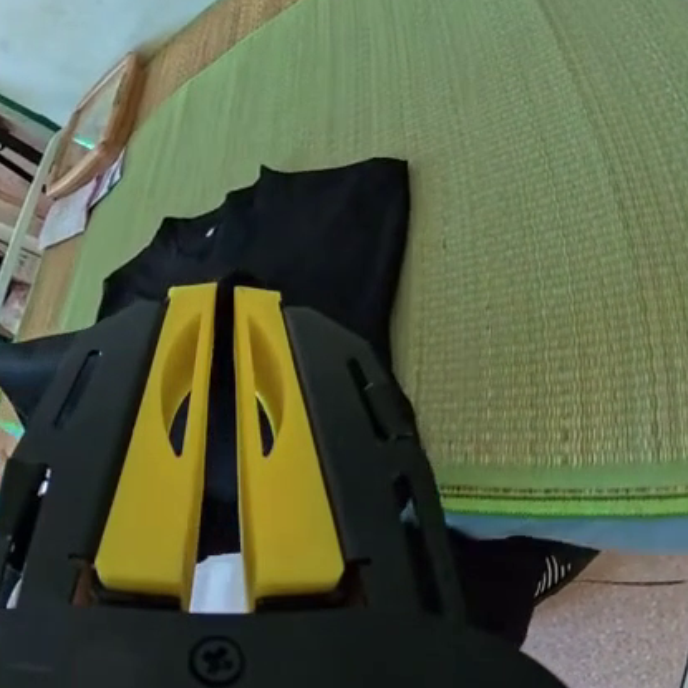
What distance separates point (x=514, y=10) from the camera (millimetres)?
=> roughly 493 mm
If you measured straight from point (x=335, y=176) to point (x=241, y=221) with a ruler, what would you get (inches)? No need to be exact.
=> roughly 7 in
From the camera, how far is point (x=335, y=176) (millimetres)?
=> roughly 586 mm
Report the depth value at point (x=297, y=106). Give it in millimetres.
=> roughly 707 mm
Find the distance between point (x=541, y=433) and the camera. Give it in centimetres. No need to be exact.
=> roughly 37 cm
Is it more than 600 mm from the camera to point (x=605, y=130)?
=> no
